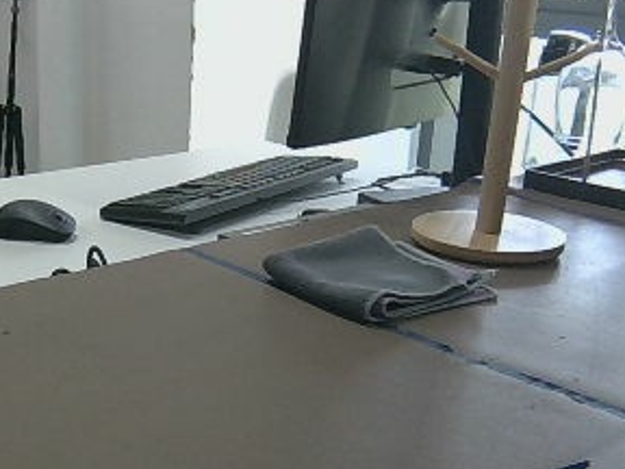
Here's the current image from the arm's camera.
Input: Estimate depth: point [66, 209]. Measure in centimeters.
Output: 131.9 centimeters
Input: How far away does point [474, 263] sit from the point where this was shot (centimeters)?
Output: 84.2 centimeters
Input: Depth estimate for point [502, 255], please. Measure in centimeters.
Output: 84.0 centimeters
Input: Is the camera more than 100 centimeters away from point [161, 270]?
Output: no
